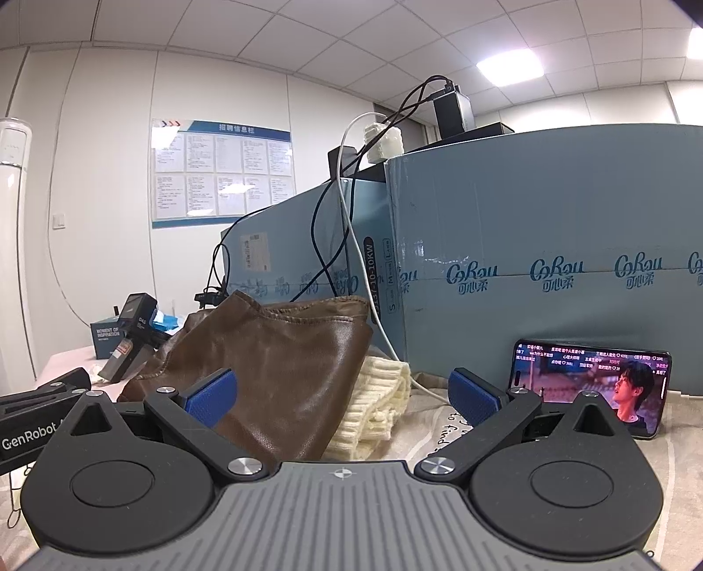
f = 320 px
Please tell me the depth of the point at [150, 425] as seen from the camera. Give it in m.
Somewhere near 0.08 m.

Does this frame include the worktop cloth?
Yes.

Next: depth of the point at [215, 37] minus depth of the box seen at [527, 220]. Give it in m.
About 1.45 m further away.

